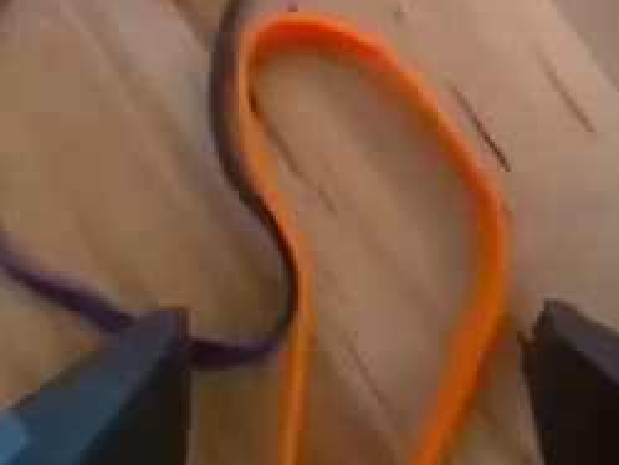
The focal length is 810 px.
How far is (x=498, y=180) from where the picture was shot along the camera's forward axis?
0.380 ft

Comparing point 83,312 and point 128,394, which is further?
point 83,312

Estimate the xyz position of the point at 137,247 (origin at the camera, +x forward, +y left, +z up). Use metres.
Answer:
(0.112, 0.024, -0.002)

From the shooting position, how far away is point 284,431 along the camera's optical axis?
0.363 feet

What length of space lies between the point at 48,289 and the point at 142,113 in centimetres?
2.8

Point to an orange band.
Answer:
[381, 314]

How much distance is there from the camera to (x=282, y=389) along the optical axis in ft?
0.365

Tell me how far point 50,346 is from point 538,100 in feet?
0.252

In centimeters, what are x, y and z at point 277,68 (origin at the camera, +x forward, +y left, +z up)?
(11.5, 0.5, 2.3)

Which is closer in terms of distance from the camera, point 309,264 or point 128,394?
point 128,394

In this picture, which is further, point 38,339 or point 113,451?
point 38,339

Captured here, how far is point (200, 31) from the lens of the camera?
115 millimetres

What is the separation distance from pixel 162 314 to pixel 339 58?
0.044 m

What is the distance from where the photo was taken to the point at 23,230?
111 mm

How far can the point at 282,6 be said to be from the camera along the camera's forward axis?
0.116 m

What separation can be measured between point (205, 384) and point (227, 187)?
27mm

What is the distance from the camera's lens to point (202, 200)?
113 millimetres

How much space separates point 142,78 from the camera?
114 mm
